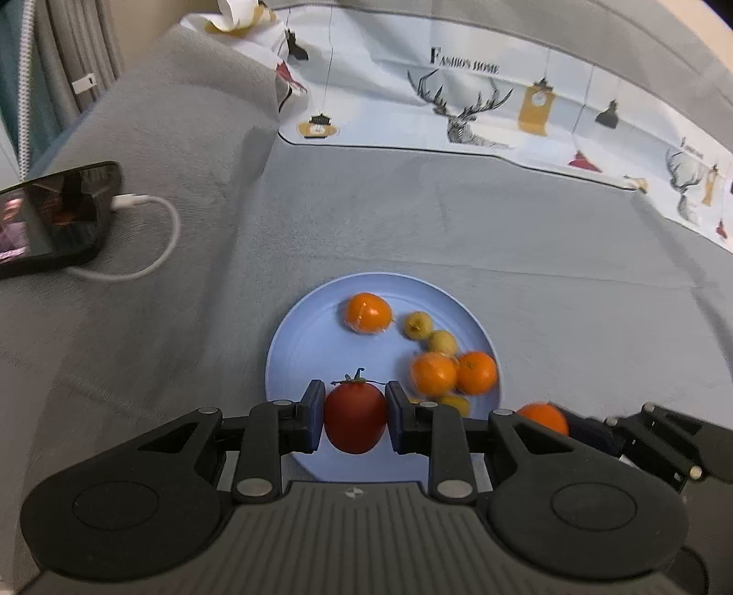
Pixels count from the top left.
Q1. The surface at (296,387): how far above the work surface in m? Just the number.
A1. 0.02

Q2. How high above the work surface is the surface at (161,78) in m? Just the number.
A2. 0.18

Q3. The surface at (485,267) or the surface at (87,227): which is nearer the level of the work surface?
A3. surface at (485,267)

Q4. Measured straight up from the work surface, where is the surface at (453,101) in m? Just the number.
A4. 0.03

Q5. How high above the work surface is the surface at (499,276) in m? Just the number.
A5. 0.00

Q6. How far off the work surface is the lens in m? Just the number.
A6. 0.28

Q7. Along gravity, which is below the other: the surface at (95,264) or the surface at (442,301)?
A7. surface at (442,301)

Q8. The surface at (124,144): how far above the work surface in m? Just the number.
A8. 0.16

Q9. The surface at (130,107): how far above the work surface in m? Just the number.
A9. 0.17

